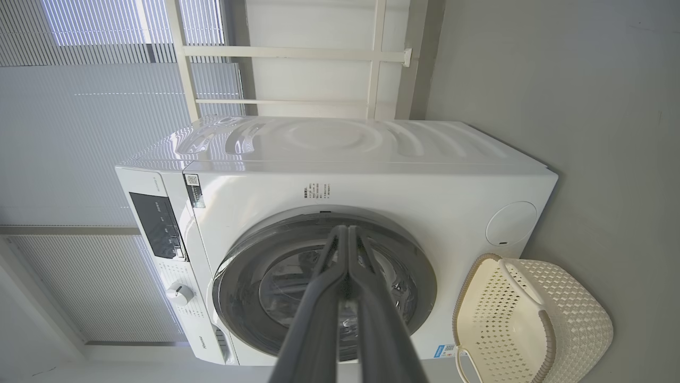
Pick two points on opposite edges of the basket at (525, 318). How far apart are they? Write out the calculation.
Real span ≈ 29.5 cm
Opposite edges: (452, 318), (609, 318)
Apparent span = 609 - 452 = 157 px
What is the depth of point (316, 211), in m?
0.433
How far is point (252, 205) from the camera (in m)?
0.449
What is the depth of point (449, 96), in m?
0.954
